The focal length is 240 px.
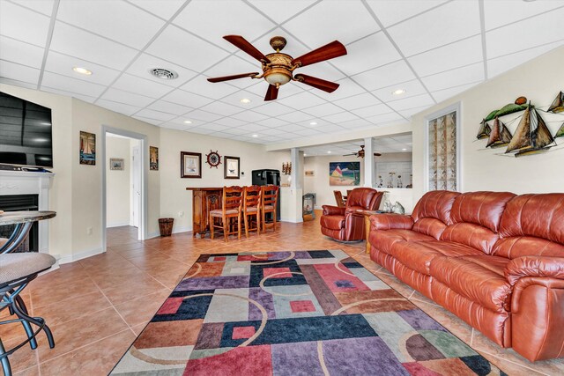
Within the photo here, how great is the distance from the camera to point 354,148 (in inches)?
307

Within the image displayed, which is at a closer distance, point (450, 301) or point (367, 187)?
point (450, 301)

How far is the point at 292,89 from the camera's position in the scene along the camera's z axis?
3.18 m

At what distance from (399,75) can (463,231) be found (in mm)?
1875

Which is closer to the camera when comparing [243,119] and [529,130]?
[529,130]

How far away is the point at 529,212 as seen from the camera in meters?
1.99

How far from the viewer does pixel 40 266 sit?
4.55 feet

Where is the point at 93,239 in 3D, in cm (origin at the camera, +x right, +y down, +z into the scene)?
(-301, 83, 382)

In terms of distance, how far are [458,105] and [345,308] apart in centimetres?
327

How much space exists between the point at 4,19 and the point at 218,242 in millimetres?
3665

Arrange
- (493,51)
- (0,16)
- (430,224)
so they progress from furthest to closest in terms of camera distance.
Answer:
(430,224), (493,51), (0,16)

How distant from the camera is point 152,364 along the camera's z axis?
4.64ft

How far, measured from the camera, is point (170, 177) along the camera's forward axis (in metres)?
5.50

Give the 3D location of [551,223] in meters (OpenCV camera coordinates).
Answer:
(2.04, 0.27, 1.80)

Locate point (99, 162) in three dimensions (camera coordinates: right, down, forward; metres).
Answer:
(-3.02, -0.42, 3.93)

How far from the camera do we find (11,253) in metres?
1.60

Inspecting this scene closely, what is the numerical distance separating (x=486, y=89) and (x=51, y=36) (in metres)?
4.63

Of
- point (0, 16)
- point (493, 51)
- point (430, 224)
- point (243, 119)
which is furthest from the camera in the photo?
point (243, 119)

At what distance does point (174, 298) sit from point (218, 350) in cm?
95

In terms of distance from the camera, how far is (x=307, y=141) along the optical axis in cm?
653

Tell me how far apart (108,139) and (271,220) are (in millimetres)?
4683

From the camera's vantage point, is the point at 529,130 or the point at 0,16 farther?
the point at 529,130

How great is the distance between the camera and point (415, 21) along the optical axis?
6.14 feet
